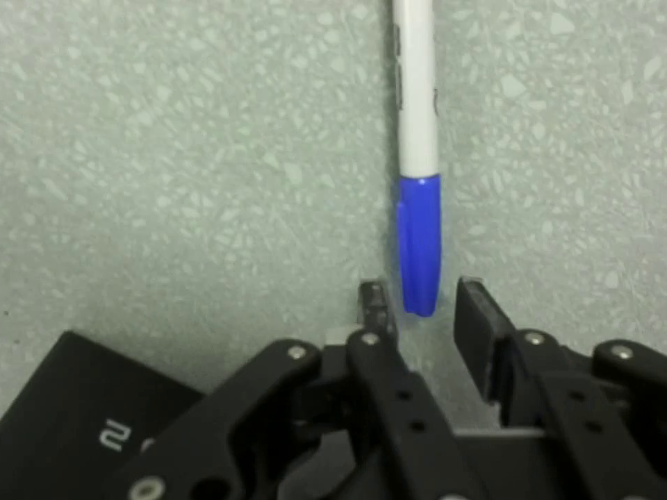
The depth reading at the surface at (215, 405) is 100 mm.
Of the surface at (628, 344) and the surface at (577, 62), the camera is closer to the surface at (628, 344).
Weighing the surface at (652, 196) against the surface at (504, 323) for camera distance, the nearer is the surface at (504, 323).
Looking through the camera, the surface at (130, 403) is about 182 mm away.
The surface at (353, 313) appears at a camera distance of 197 mm.
